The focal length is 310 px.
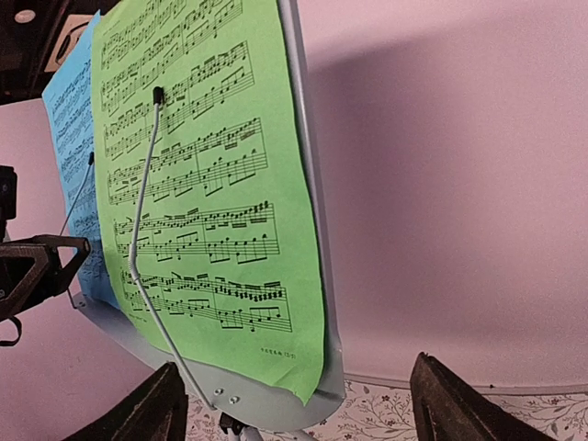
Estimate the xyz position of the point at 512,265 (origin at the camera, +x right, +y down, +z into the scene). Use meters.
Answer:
(0.373, 0.082, 0.447)

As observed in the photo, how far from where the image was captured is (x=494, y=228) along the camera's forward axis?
451mm

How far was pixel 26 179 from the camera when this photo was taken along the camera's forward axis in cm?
60.7

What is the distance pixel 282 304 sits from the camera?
5.55 inches

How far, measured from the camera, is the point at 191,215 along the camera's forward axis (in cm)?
17.1

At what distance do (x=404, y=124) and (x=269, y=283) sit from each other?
1.449 feet

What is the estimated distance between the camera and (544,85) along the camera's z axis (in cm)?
34.2

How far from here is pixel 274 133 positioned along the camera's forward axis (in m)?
0.13

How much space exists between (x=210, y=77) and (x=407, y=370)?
704mm

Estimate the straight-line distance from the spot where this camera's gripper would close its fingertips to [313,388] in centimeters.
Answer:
4.9

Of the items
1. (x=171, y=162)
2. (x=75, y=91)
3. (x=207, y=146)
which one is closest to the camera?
(x=207, y=146)

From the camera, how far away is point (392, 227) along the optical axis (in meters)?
0.56

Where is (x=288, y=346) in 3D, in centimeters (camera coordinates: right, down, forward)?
(-0.4, 6.2, 14.2)

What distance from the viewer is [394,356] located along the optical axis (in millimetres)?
636

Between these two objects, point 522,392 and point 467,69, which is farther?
point 522,392

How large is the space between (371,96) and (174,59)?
415mm

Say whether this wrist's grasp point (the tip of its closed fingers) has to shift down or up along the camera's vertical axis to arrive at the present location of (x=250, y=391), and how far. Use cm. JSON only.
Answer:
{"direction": "down", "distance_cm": 4.0}

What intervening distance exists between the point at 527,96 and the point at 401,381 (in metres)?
0.64

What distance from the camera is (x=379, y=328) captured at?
2.096 feet

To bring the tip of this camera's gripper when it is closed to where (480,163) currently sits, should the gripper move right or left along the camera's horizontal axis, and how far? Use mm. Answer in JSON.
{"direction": "right", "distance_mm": 295}

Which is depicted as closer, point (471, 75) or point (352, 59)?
point (471, 75)

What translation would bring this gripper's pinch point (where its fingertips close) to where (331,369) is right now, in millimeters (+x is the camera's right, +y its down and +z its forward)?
(15, 16, 36)

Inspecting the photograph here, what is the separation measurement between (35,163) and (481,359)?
45.99 inches

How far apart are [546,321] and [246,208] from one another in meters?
0.59

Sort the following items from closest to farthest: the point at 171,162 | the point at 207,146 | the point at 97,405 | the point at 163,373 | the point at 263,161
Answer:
the point at 163,373 < the point at 263,161 < the point at 207,146 < the point at 171,162 < the point at 97,405

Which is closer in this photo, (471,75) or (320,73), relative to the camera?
(471,75)

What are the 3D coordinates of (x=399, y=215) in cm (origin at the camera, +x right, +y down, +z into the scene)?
(18.7, -0.5, 54.6)
